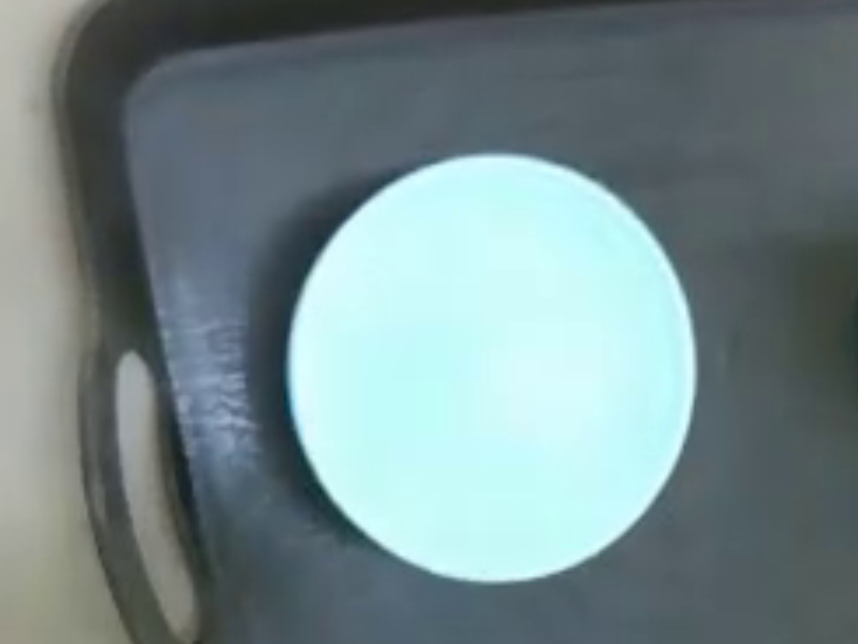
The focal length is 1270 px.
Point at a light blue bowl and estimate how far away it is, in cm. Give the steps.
Location: (492, 365)
Edge pixels: (490, 155), (490, 582)
Apparent size = 582 − 155 = 427 px
Actual size ≈ 11.4 cm
Distance = focal length × actual size ÷ apparent size = 1270 × 11.4 ÷ 427 = 33.9 cm
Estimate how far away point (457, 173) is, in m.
0.332
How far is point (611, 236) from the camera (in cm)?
34.8
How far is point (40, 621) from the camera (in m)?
0.350
